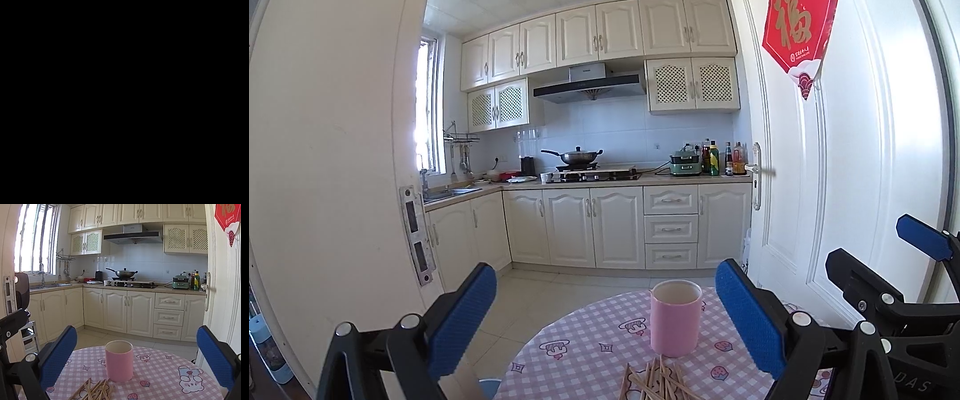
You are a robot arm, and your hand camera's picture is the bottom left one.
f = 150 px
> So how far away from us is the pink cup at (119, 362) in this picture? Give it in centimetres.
Around 38 centimetres.
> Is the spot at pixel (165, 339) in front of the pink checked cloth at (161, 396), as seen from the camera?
No.
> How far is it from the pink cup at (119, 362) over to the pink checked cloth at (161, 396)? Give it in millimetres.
Straight line: 151 millimetres.
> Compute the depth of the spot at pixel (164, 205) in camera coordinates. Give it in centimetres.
Roughly 178 centimetres from the viewpoint.
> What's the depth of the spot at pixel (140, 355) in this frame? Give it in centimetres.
55 centimetres, roughly.
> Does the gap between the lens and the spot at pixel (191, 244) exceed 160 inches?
No.
